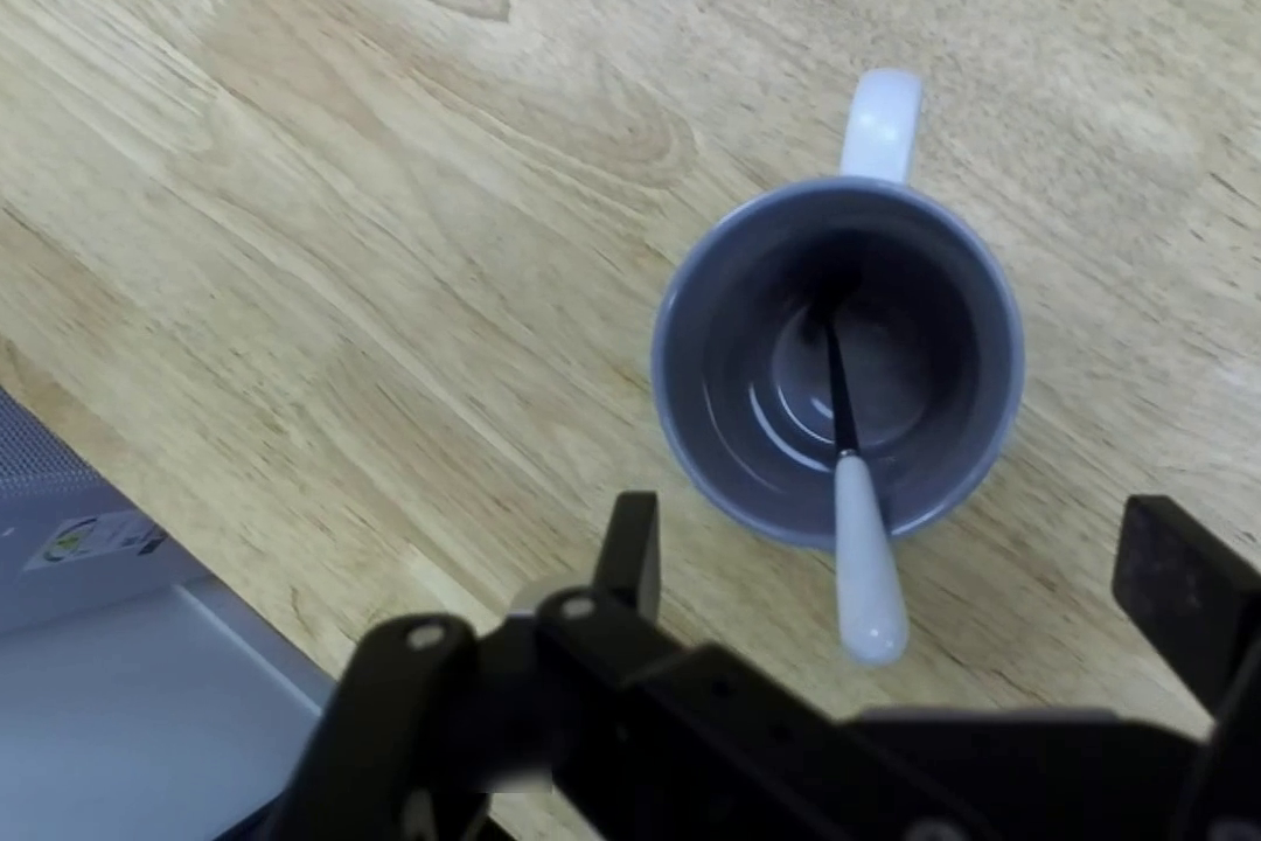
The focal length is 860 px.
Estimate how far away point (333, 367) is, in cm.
35.5
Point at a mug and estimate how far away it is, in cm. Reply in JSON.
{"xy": [705, 384], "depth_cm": 22.7}
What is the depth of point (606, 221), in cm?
33.1
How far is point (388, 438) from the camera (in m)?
0.352
